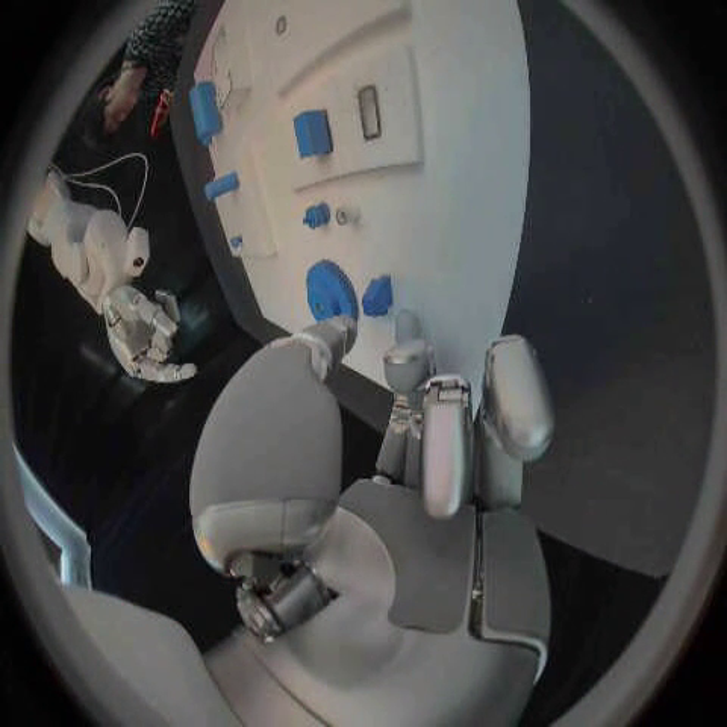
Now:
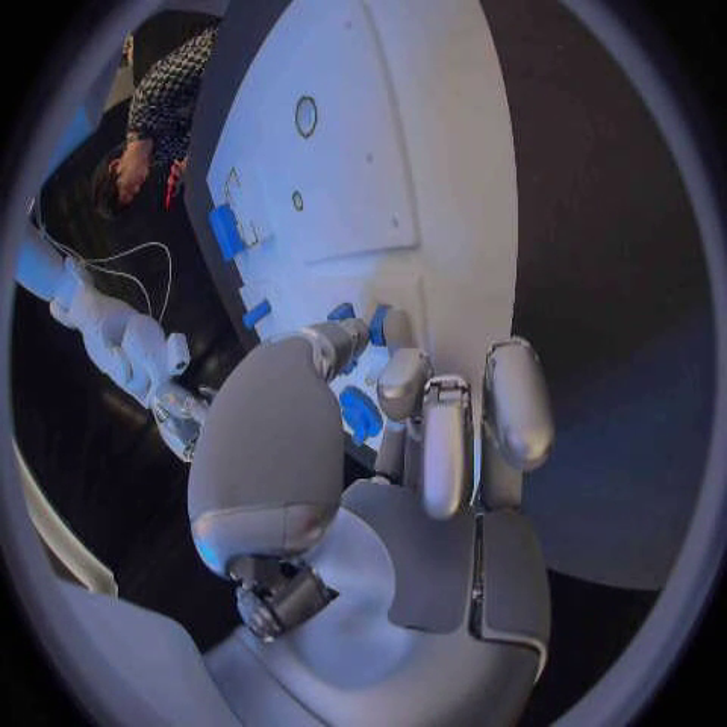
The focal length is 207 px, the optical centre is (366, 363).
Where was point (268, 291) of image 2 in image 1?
[239, 163]
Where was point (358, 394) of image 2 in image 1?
[327, 265]
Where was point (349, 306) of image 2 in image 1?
[322, 115]
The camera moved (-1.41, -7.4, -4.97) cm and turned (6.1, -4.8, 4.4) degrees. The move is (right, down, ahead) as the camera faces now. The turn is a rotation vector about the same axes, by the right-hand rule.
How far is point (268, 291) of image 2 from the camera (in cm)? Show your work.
Match in image 1: (239, 163)
Lens distortion: too large to triangulate
Depth by eye ≈ 24.2 cm
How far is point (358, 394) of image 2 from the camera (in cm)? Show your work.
Match in image 1: (327, 265)
Lens distortion: too large to triangulate
Depth by eye ≈ 22.6 cm
